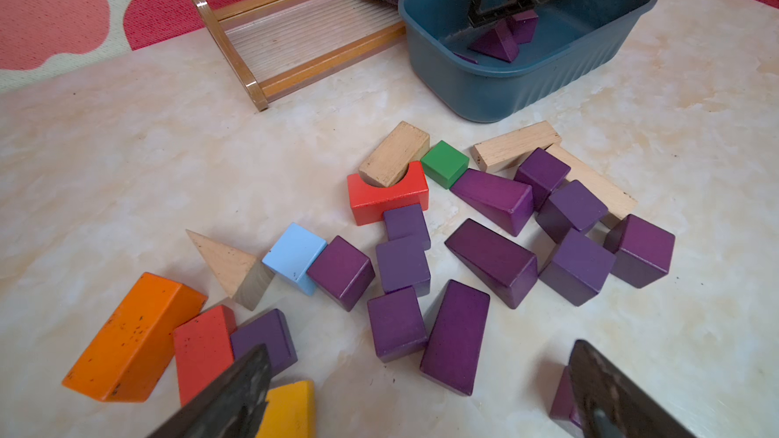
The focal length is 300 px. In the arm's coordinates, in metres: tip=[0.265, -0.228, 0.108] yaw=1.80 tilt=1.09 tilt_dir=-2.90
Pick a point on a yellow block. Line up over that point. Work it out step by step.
Yellow block: at (287, 418)
Going straight down, the gripper lands at: (419, 381)
Gap right in the image ~ -0.069 m
Gap up in the image ~ -0.017 m
Image right, in the arm's axes = (cos(yaw), sin(yaw)) = (cos(1.80), sin(1.80)) = (-0.227, 0.974)
Image up, in the arm's axes = (-sin(yaw), cos(yaw)) = (-0.974, -0.227)
Move = gap right * image right + gap up * image up = -0.069 * (-0.227, 0.974) + (-0.017) * (-0.974, -0.227) = (0.032, -0.063) m
Goal = tip + move = (0.265, -0.228) + (0.032, -0.063) = (0.297, -0.291) m
Length of the move = sqrt(0.032**2 + (-0.063)**2) = 0.071 m
Lined up before moving (within 0.02 m)? 0.071 >= 0.02, so no
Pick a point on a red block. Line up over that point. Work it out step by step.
Red block: at (200, 350)
Going straight down, the gripper lands at: (419, 381)
Gap right in the image ~ -0.127 m
Gap up in the image ~ 0.013 m
Image right, in the arm's axes = (cos(yaw), sin(yaw)) = (cos(1.80), sin(1.80)) = (-0.227, 0.974)
Image up, in the arm's axes = (-sin(yaw), cos(yaw)) = (-0.974, -0.227)
Move = gap right * image right + gap up * image up = -0.127 * (-0.227, 0.974) + 0.013 * (-0.974, -0.227) = (0.016, -0.127) m
Goal = tip + move = (0.265, -0.228) + (0.016, -0.127) = (0.281, -0.355) m
Length of the move = sqrt(0.016**2 + (-0.127)**2) = 0.128 m
Lined up before moving (within 0.02 m)? 0.128 >= 0.02, so no
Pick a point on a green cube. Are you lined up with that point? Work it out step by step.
Green cube: at (444, 163)
Going straight down, the gripper lands at: (419, 381)
Gap right in the image ~ 0.022 m
Gap up in the image ~ 0.143 m
Image right, in the arm's axes = (cos(yaw), sin(yaw)) = (cos(1.80), sin(1.80)) = (-0.227, 0.974)
Image up, in the arm's axes = (-sin(yaw), cos(yaw)) = (-0.974, -0.227)
Move = gap right * image right + gap up * image up = 0.022 * (-0.227, 0.974) + 0.143 * (-0.974, -0.227) = (-0.144, -0.011) m
Goal = tip + move = (0.265, -0.228) + (-0.144, -0.011) = (0.121, -0.239) m
Length of the move = sqrt((-0.144)**2 + (-0.011)**2) = 0.144 m
Lined up (within 0.02 m)? 0.144 >= 0.02, so no
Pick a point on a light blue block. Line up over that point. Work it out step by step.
Light blue block: at (294, 258)
Going straight down, the gripper lands at: (419, 381)
Gap right in the image ~ -0.078 m
Gap up in the image ~ 0.060 m
Image right, in the arm's axes = (cos(yaw), sin(yaw)) = (cos(1.80), sin(1.80)) = (-0.227, 0.974)
Image up, in the arm's axes = (-sin(yaw), cos(yaw)) = (-0.974, -0.227)
Move = gap right * image right + gap up * image up = -0.078 * (-0.227, 0.974) + 0.060 * (-0.974, -0.227) = (-0.041, -0.090) m
Goal = tip + move = (0.265, -0.228) + (-0.041, -0.090) = (0.224, -0.318) m
Length of the move = sqrt((-0.041)**2 + (-0.090)**2) = 0.099 m
Lined up before moving (within 0.02 m)? 0.099 >= 0.02, so no
